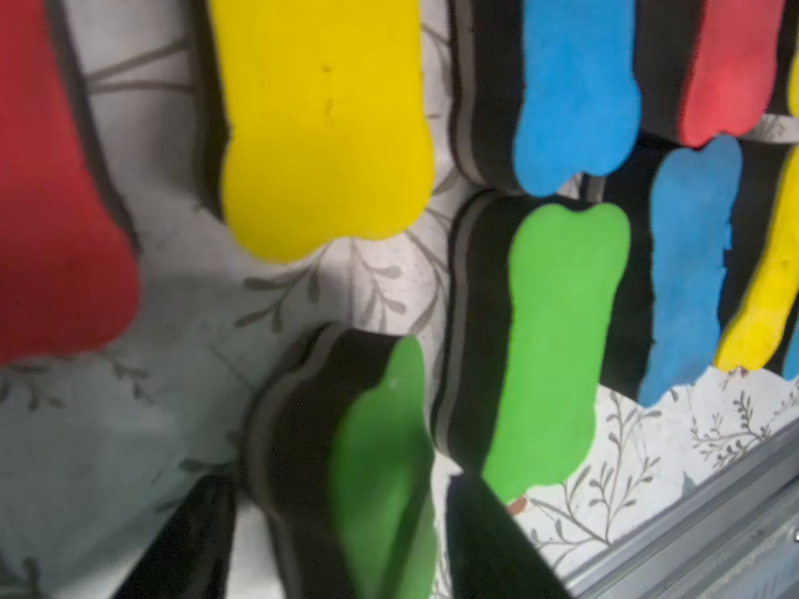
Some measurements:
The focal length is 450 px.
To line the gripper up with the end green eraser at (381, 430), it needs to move 0.9 cm right.
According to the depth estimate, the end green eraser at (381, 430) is 8.4 cm from the camera.
